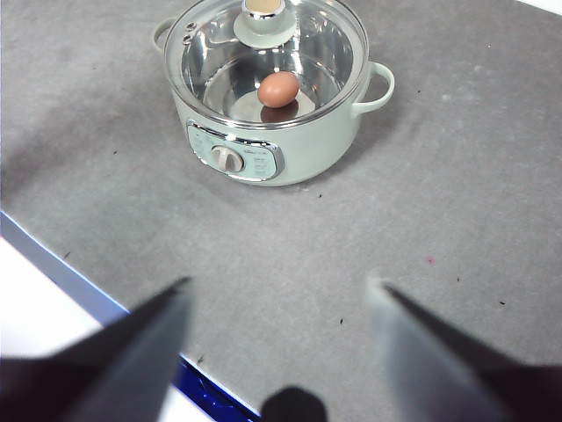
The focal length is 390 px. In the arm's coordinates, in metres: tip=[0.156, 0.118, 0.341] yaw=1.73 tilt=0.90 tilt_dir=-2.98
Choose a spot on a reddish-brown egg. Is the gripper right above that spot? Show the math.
Reddish-brown egg: at (278, 89)
Where the gripper would land: (286, 391)
Gap right in the picture ~ -0.014 m
Gap up in the picture ~ 0.344 m
Picture right, in the arm's axes = (cos(yaw), sin(yaw)) = (cos(1.73), sin(1.73)) = (-0.159, 0.987)
Picture up, in the arm's axes = (-sin(yaw), cos(yaw)) = (-0.987, -0.159)
Move = gap right * picture right + gap up * picture up = -0.014 * (-0.159, 0.987) + 0.344 * (-0.987, -0.159) = (-0.337, -0.069) m
Goal = tip + move = (0.156, 0.118) + (-0.337, -0.069) = (-0.181, 0.049) m
Length of the move = sqrt((-0.337)**2 + (-0.069)**2) = 0.344 m
Lined up (within 0.02 m)? 0.344 >= 0.02, so no
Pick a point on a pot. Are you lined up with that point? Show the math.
Pot: at (290, 149)
Where the gripper would land: (286, 391)
Gap right in the picture ~ 0.002 m
Gap up in the picture ~ 0.237 m
Picture right, in the arm's axes = (cos(yaw), sin(yaw)) = (cos(1.73), sin(1.73)) = (-0.159, 0.987)
Picture up, in the arm's axes = (-sin(yaw), cos(yaw)) = (-0.987, -0.159)
Move = gap right * picture right + gap up * picture up = 0.002 * (-0.159, 0.987) + 0.237 * (-0.987, -0.159) = (-0.234, -0.036) m
Goal = tip + move = (0.156, 0.118) + (-0.234, -0.036) = (-0.078, 0.082) m
Length of the move = sqrt((-0.234)**2 + (-0.036)**2) = 0.237 m
Lined up (within 0.02 m)? 0.237 >= 0.02, so no
